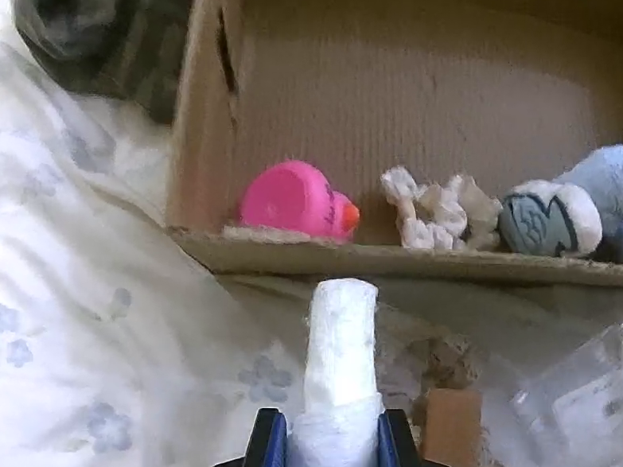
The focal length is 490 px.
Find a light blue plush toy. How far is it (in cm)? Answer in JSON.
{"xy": [615, 215], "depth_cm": 19.5}
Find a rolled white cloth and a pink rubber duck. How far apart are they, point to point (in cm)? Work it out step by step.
Rolled white cloth: pixel (342, 358), depth ≈ 12.2 cm
Pink rubber duck: pixel (297, 207), depth ≈ 19.6 cm
Offset across the image ≈ 5.4 cm
Depth offset = 19.6 − 12.2 = 7.4 cm
Distance = √(offset across the image² + depth offset²) = √(5.4² + 7.4²) = 9.2 cm
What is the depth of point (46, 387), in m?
0.19
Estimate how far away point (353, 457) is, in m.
0.11
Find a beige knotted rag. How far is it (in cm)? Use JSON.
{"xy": [440, 215], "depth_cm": 21.2}
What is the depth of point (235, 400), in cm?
20.2
